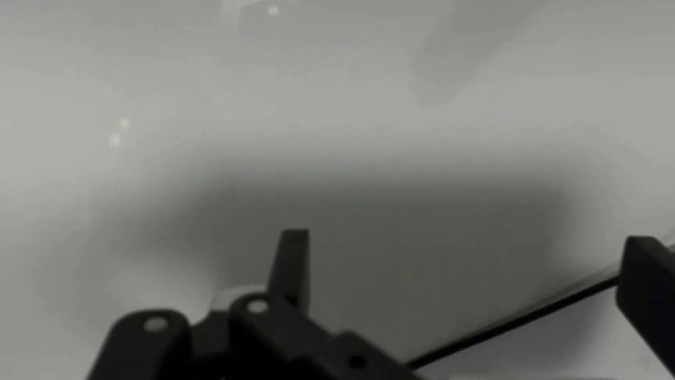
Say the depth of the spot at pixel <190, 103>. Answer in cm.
approx. 18.7 cm
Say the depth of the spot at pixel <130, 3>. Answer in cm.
approx. 17.0 cm
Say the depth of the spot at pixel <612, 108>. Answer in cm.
approx. 20.2 cm
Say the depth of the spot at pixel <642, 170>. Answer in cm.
approx. 21.7 cm
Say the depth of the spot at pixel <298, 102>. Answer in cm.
approx. 19.0 cm
